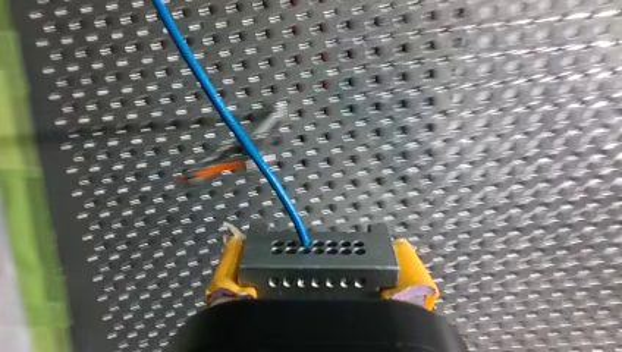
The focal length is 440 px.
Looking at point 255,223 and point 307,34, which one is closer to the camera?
point 307,34

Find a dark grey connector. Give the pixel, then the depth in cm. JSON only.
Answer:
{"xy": [319, 260], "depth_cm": 10.6}

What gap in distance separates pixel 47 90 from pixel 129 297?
0.610 feet

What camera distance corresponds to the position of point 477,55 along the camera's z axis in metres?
0.318

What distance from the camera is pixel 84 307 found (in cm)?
40.3

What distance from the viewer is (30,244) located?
0.385 meters

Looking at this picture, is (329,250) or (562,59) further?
(562,59)

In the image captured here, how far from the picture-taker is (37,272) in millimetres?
394

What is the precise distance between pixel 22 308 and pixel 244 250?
0.398 metres

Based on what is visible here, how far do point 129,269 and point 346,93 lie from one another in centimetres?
24.1

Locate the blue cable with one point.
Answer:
(222,112)

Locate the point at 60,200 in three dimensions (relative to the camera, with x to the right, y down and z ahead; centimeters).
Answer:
(-21.1, 1.0, 37.1)

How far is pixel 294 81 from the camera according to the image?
328 mm

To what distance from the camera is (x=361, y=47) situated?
12.59 inches

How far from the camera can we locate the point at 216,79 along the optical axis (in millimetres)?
330

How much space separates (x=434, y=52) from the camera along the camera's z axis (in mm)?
318

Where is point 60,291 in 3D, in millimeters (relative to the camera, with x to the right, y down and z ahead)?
(-226, 92, 399)

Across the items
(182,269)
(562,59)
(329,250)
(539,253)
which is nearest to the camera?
(329,250)

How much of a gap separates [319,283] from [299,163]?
24.7 cm
